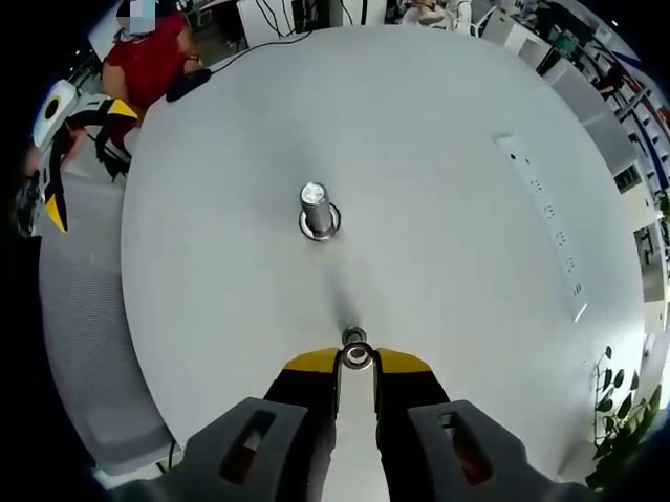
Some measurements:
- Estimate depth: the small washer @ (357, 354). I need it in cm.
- Approximately 12.2 cm.
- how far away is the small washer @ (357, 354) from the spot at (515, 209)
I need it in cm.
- Straight line: 24.9 cm.
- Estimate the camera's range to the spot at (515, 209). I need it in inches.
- It's 8.0 in away.
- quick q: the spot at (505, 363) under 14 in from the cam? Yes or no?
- yes
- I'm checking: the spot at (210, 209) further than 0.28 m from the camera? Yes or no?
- no
